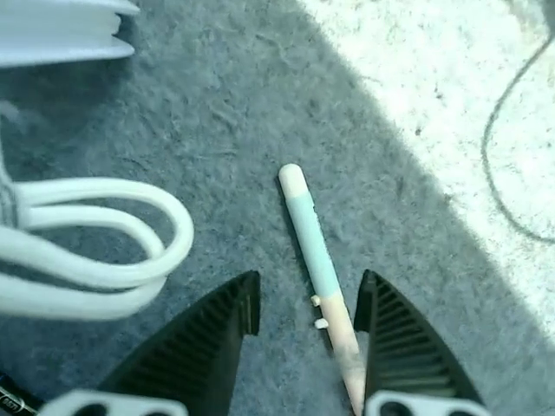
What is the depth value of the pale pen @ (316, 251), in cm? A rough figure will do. 18 centimeters
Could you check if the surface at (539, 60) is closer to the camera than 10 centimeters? no
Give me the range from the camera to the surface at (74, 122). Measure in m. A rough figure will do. 0.17 meters
